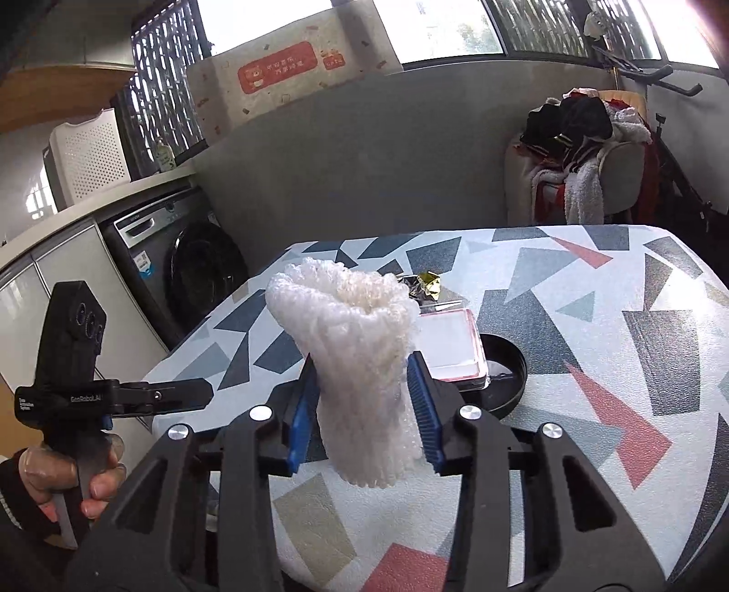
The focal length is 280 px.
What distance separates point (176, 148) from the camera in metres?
1.18

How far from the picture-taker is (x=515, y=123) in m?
0.95

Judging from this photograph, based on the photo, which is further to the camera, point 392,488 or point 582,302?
point 582,302

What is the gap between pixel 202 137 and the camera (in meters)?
1.14

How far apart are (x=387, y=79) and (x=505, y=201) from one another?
0.75 metres

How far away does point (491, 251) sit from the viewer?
42.4 centimetres

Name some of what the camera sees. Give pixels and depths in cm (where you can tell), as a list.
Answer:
- white perforated basket (89, 160)
- black round lid (506, 374): 22.0 cm
- white foam net sleeve (360, 364)
- cardboard box (292, 68): 96.7 cm
- washing machine (192, 273): 94.9 cm
- table (592, 319): 22.6 cm

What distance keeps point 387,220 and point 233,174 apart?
742mm

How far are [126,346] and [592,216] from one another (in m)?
1.43

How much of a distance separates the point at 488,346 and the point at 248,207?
121.5 centimetres

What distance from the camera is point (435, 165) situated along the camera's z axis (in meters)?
1.08

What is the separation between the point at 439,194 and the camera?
1147 millimetres

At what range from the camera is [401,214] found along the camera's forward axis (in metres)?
1.20

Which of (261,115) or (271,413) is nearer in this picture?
(271,413)

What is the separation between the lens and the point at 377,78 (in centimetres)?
90.6

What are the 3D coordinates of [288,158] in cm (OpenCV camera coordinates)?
(-32.6, -57.0, 107.6)

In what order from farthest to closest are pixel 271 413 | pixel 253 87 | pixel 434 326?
1. pixel 253 87
2. pixel 434 326
3. pixel 271 413

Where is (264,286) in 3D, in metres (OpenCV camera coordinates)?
(-0.217, -0.011, 0.583)
